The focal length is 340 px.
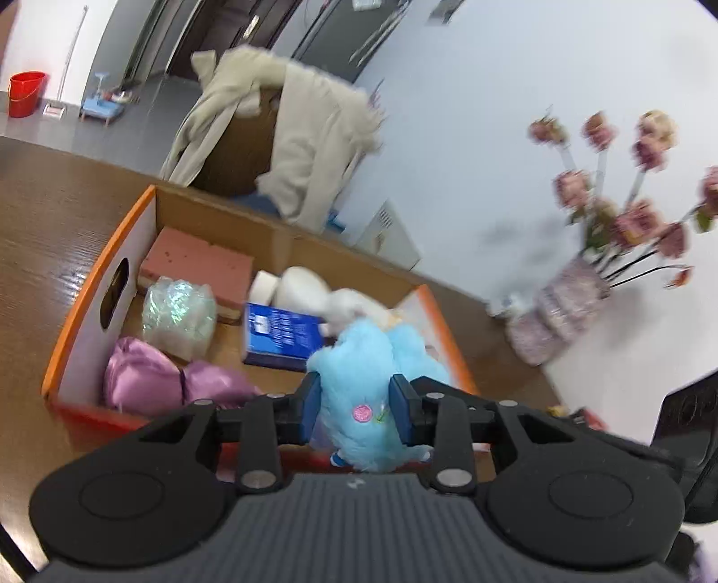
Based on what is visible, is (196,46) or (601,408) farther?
(196,46)

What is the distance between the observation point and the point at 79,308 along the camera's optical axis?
13.9cm

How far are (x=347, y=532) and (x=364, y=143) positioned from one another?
95.3 cm

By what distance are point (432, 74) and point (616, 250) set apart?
1.372m

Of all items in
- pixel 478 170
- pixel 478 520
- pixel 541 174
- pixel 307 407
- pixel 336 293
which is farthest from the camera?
pixel 478 170

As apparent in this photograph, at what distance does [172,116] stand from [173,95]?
73.7 centimetres

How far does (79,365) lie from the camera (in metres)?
0.135

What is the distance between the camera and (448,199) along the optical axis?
1.089 metres

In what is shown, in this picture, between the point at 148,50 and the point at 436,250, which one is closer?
the point at 436,250

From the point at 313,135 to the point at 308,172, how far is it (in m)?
0.106

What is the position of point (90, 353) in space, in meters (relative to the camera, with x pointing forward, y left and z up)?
(0.152, 0.161, -0.032)

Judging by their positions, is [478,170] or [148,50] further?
[148,50]

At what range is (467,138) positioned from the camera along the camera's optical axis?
3.498ft

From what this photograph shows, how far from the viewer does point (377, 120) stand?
86.6 cm

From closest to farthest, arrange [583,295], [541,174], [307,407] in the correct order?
[307,407], [583,295], [541,174]

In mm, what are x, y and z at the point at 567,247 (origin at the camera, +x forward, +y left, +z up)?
(675, -494, 122)

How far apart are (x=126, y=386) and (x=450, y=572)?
18.8 centimetres

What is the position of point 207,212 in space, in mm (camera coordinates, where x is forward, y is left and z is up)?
(285, 141, 82)

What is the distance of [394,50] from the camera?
1.851 meters

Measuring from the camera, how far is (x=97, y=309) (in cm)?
16.2

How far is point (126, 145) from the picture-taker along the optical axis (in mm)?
1606

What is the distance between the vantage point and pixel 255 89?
2.367 feet

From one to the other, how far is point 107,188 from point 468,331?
0.585m
